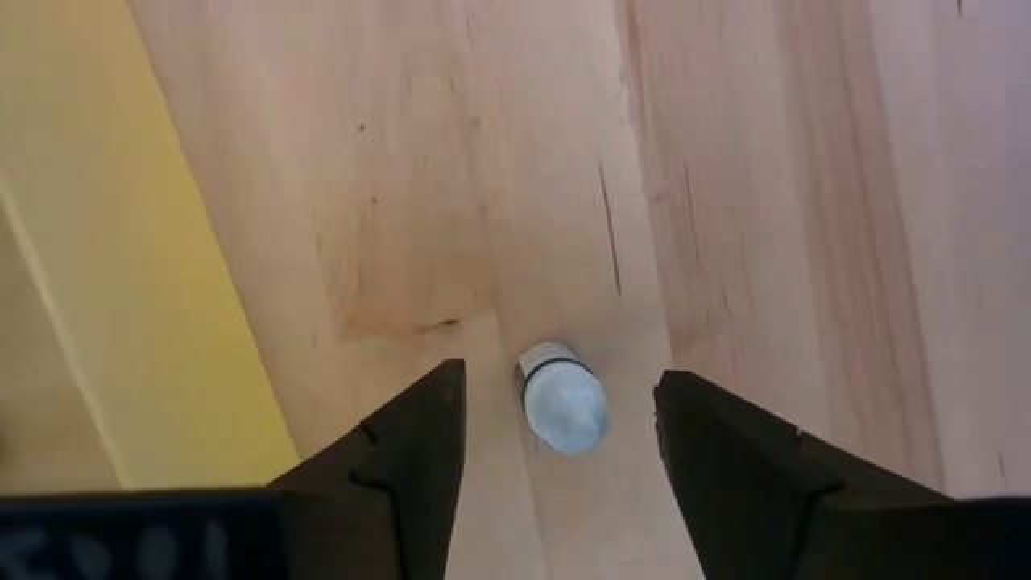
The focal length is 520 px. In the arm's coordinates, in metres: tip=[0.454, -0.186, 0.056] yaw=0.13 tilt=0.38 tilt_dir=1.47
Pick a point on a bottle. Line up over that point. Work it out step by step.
Bottle: at (564, 393)
Going straight down, the gripper lands at: (567, 385)
Error right in the image ≈ 0.000 m
Error up in the image ≈ -0.002 m
Image right, in the arm's axes = (cos(yaw), sin(yaw)) = (cos(0.13), sin(0.13)) = (0.992, 0.130)
Image up, in the arm's axes = (-sin(yaw), cos(yaw)) = (-0.130, 0.992)
Move = error right · image right + error up · image up = 0.000 · (0.992, 0.130) + (-0.002) · (-0.130, 0.992) = (0.000, -0.002) m
Target = tip + move = (0.454, -0.186) + (0.000, -0.002) = (0.454, -0.188) m
Length of the move = √(0.000² + (-0.002)²) = 0.002 m
Lined up to begin with (within 0.02 m)? 0.002 < 0.02, so yes
